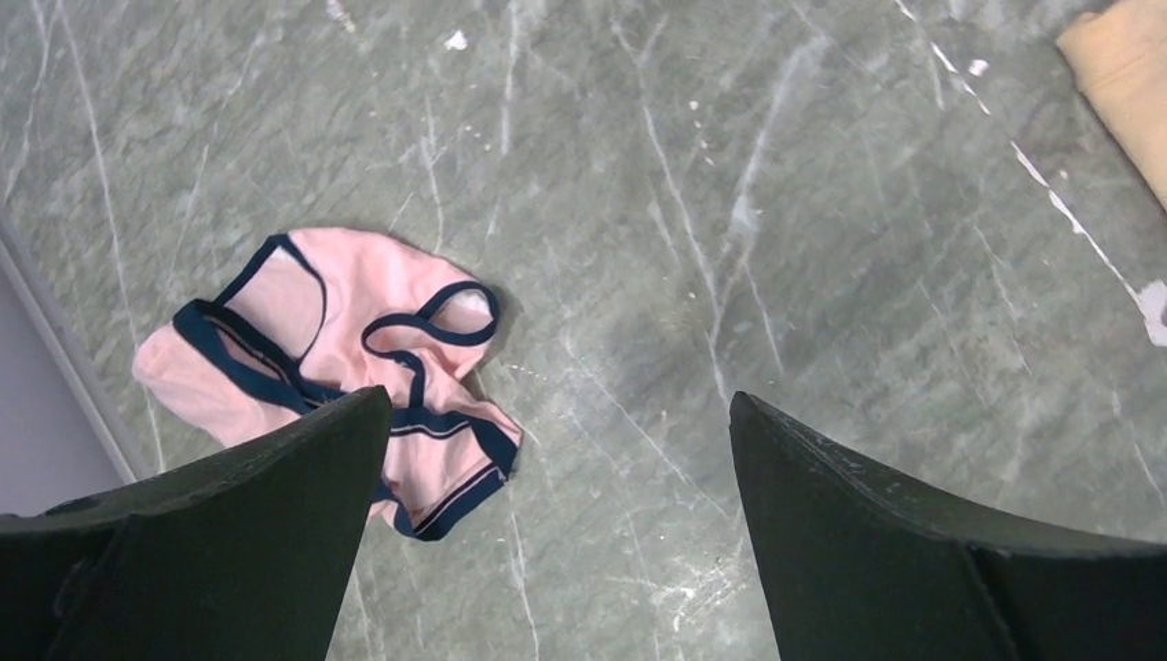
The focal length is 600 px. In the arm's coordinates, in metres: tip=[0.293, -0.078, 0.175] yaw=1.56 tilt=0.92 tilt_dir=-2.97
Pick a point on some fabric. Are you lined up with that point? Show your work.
Fabric: at (1112, 44)
Where the gripper would land if lowered straight down: (643, 373)
Gap right in the picture ≈ 0.195 m
Gap up in the picture ≈ 0.142 m
Picture right, in the arm's axes = (cos(yaw), sin(yaw)) = (cos(1.56), sin(1.56)) = (0.011, 1.000)
Picture up, in the arm's axes = (-sin(yaw), cos(yaw)) = (-1.000, 0.011)
Move = gap right · picture right + gap up · picture up = 0.195 · (0.011, 1.000) + 0.142 · (-1.000, 0.011) = (-0.140, 0.197) m
New position = tip + move = (0.293, -0.078) + (-0.140, 0.197) = (0.153, 0.119) m
Length of the move = √((-0.140)² + 0.197²) = 0.242 m
Lined up (within 0.02 m)? 0.242 ≥ 0.02, so no
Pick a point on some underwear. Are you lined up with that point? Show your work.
Underwear: at (346, 313)
Where the gripper would land if lowered straight down: (643, 373)
Gap right in the picture ≈ -0.156 m
Gap up in the picture ≈ 0.030 m
Picture right, in the arm's axes = (cos(yaw), sin(yaw)) = (cos(1.56), sin(1.56)) = (0.011, 1.000)
Picture up, in the arm's axes = (-sin(yaw), cos(yaw)) = (-1.000, 0.011)
Move = gap right · picture right + gap up · picture up = -0.156 · (0.011, 1.000) + 0.030 · (-1.000, 0.011) = (-0.032, -0.156) m
New position = tip + move = (0.293, -0.078) + (-0.032, -0.156) = (0.261, -0.234) m
Length of the move = √((-0.032)² + (-0.156)²) = 0.159 m
Lined up (within 0.02 m)? 0.159 ≥ 0.02, so no
